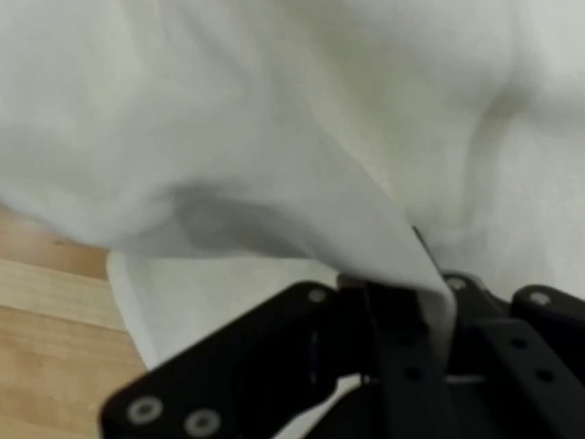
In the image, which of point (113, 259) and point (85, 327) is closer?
point (113, 259)

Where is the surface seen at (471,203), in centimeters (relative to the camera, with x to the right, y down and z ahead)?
(6.4, -0.6, 17.8)

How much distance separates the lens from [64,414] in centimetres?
26.1

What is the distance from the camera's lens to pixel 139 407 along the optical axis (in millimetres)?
84

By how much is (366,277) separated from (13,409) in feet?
0.74

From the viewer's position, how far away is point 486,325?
3.95 inches

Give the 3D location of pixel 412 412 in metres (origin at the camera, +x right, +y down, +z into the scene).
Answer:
(0.018, 0.029, 0.075)

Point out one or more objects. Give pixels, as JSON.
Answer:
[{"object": "bag", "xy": [251, 134]}]

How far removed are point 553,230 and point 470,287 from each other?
74 millimetres

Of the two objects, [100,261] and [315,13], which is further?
[100,261]

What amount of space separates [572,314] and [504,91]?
0.08 m

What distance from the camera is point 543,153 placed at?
0.555 feet

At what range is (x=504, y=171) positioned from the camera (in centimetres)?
17.2

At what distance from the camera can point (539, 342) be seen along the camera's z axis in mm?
96

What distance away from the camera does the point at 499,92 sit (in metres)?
0.16

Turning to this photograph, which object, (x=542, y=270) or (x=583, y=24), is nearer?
(x=583, y=24)

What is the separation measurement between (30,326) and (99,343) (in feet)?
0.11

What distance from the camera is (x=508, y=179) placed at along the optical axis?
6.81 inches
